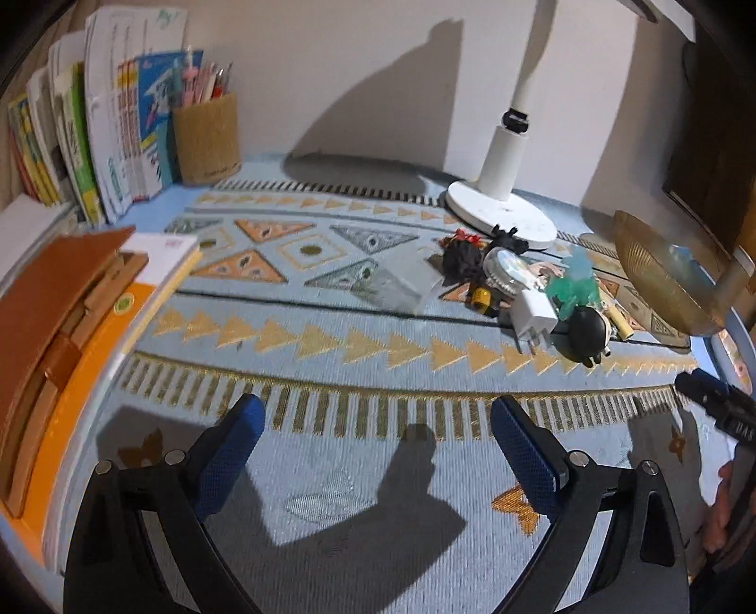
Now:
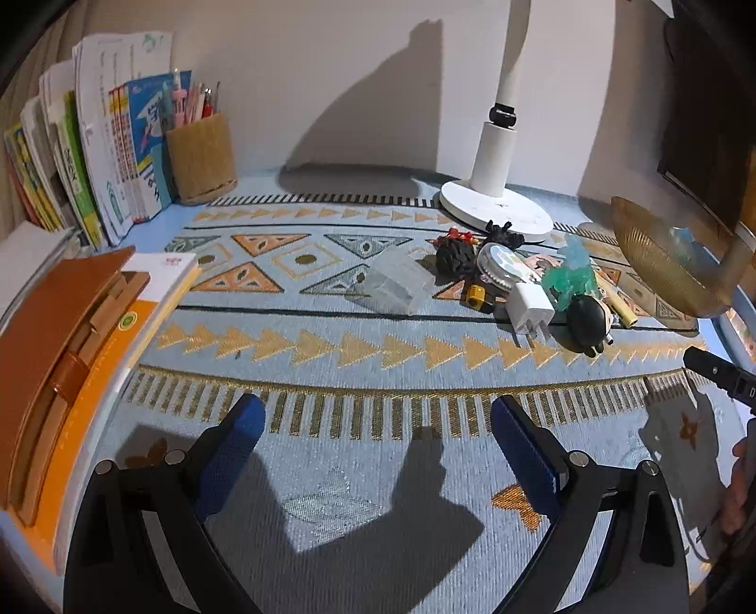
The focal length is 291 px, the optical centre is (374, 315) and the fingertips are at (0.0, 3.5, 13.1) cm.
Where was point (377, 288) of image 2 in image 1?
[383, 285]
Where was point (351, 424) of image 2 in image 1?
[356, 423]
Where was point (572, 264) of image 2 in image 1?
[575, 274]
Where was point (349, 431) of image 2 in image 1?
[354, 430]
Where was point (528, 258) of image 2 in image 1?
[531, 265]
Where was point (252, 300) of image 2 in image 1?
[255, 289]
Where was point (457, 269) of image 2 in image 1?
[464, 272]
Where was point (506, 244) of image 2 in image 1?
[512, 250]
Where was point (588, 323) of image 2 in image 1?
[588, 334]
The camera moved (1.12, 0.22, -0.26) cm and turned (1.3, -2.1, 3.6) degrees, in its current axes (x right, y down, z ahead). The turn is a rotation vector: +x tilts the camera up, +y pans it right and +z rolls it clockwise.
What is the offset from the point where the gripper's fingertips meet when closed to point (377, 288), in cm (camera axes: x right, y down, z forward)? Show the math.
Same point in image 1: (383, 285)
Lens distortion: small
Corrected for the turn = (383, 285) rotated by (-1.3, 2.1, -3.6) degrees = (392, 291)
Shift in x = 392 − 377 = 15 px
Pixels from centre = 392 − 374 = 18 px
Depth = (focal length × move right − pixels from centre × move ahead) ÷ shift = (291 × 1.12 − 18 × (-0.26)) ÷ 15 = (325.92 − (-4.68)) ÷ 15 = 330.6 ÷ 15 = 22.0 cm
Right of the camera = (x − centre x) × depth ÷ focal length = (377 − 374) × 22.0 ÷ 291 = 0.2 cm
Down from the camera = (y − centre y) × depth ÷ focal length = (288 − 315) × 22.0 ÷ 291 = -2.0 cm
From the fingertips = (right, down, depth) − fingertips = (0.2, -2.0, 22.0) − (0.0, 3.5, 13.1) = (0.2, -5.5, 8.9) cm
Would the fingertips close on that exact spot? no
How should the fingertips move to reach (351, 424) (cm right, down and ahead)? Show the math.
Same point in image 1: (356, 423)
Lens distortion: small
Corrected for the turn = (356, 423) rotated by (-1.3, 2.1, -3.6) degrees = (374, 431)
Shift in x = 374 − 351 = 23 px
Pixels from centre = 374 − 374 = 0 px
Depth = (focal length × move right − pixels from centre × move ahead) ÷ shift = (291 × 1.12 − 0 × (-0.26)) ÷ 23 = (325.92 − 0) ÷ 23 = 325.92 ÷ 23 = 14.2 cm
Right of the camera ≈ -1.2 cm
Down from the camera ≈ 5.6 cm
From the fingertips = (right, down, depth) − fingertips = (-1.2, 5.6, 14.2) − (0.0, 3.5, 13.1) = (-1.2, 2.1, 1.1) cm
Would the fingertips close on that exact spot? no
